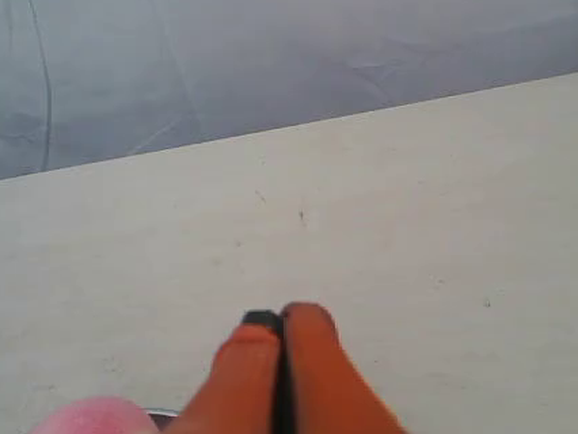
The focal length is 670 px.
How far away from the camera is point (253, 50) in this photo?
2.656ft

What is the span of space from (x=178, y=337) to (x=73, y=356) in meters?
0.08

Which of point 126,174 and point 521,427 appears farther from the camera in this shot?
point 126,174

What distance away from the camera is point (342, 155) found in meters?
0.64

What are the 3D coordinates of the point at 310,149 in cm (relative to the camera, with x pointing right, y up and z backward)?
(2.1, 6.7, -66.4)

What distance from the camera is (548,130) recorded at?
1.910 ft

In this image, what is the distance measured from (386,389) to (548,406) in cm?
8.6

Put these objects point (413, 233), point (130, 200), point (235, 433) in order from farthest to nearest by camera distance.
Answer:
1. point (130, 200)
2. point (413, 233)
3. point (235, 433)

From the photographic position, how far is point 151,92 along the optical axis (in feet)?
2.84

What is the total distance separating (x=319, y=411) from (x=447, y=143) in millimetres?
550

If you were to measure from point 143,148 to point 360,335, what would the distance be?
1.882ft

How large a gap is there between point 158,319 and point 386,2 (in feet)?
1.50

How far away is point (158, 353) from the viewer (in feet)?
1.51

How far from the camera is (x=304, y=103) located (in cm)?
84.1

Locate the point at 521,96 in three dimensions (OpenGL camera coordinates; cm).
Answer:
(22.5, 11.7, -64.6)

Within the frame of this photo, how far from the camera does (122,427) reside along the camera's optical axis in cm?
32.3

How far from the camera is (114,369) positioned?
0.46 meters

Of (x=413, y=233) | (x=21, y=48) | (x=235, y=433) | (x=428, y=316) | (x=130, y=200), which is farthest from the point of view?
(x=21, y=48)

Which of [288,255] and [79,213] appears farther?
[79,213]

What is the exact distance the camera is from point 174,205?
0.64 m

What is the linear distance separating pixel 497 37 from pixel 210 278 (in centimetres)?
45.6

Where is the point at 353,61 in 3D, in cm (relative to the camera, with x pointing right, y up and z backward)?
(7.8, 18.8, -79.8)

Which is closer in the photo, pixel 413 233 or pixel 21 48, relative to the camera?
pixel 413 233
